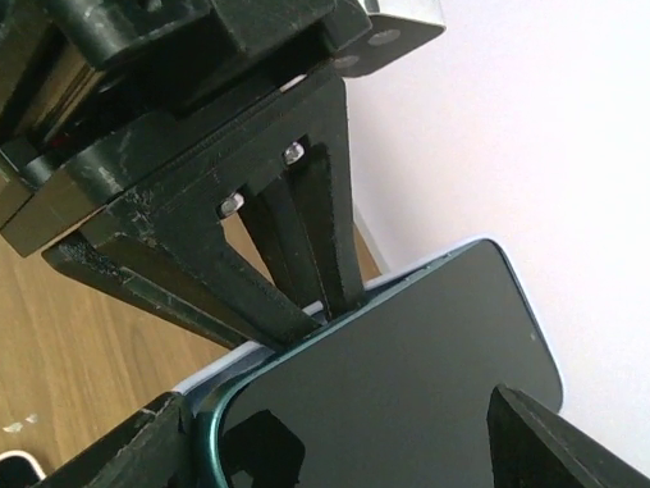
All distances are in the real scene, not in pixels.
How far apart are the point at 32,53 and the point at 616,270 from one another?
18.40 inches

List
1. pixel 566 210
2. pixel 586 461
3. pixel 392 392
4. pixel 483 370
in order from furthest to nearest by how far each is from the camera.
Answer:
pixel 566 210
pixel 483 370
pixel 392 392
pixel 586 461

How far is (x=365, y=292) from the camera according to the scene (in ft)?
0.49

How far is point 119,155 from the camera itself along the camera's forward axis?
3.26 inches

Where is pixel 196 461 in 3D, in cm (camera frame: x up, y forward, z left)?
(-3.9, 9.0, 2.3)

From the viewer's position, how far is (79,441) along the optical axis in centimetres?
32.9

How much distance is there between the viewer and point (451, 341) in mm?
149

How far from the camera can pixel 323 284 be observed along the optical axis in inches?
5.33

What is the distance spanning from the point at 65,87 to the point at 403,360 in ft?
0.32

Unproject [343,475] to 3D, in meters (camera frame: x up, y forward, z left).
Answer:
(-0.049, 0.105, -0.004)

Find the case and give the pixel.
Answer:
(205, 379)

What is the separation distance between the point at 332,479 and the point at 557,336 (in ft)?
1.43

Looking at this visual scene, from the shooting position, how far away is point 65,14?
0.201 feet

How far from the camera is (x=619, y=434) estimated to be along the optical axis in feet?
1.46

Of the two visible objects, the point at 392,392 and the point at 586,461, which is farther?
the point at 392,392

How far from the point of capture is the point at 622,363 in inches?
17.10

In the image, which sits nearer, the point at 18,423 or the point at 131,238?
the point at 131,238

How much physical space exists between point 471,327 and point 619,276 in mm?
339
